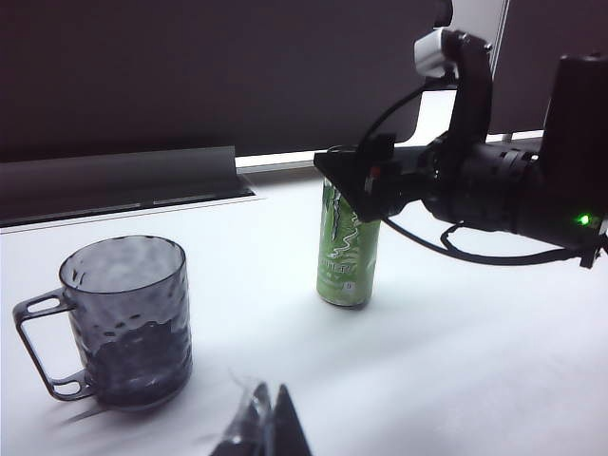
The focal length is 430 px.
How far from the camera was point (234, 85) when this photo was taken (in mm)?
695

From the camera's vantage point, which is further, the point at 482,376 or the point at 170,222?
the point at 170,222

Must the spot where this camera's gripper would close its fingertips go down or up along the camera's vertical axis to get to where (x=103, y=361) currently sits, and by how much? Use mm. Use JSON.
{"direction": "down", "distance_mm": 47}

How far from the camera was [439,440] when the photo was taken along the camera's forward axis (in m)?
0.286

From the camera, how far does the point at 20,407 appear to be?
0.293 metres

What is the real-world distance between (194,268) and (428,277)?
25.5cm

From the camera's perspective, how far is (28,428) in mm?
278

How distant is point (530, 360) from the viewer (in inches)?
14.16

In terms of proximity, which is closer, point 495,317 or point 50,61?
point 495,317

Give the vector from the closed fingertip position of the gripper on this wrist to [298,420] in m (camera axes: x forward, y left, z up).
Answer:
(0.199, 0.000, -0.092)

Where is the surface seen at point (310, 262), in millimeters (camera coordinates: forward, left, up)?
(487, 2, -38)

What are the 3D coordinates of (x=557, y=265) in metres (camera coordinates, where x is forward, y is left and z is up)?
(0.508, -0.287, -0.043)

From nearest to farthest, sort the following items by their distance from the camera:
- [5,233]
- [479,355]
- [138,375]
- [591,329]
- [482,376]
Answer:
[138,375], [482,376], [479,355], [591,329], [5,233]

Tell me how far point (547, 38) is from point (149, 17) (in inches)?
31.63

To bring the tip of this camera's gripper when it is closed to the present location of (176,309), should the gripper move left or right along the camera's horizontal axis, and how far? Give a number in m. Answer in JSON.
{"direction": "left", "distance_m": 0.081}

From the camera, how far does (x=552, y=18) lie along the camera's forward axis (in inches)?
35.53

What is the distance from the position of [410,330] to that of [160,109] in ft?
1.648

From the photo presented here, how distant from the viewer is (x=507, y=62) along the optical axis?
36.64 inches

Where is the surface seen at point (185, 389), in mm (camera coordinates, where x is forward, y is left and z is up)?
(314, 92, -117)

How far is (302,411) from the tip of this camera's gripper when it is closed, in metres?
0.225

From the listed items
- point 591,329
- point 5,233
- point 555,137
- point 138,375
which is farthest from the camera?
point 5,233

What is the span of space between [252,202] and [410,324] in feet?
1.068

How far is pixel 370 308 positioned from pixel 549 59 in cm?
84.1

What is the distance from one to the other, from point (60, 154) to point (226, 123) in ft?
0.815

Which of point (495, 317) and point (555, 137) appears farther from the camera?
point (495, 317)

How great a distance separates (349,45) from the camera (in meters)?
0.755

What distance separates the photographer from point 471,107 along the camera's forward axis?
29.0cm
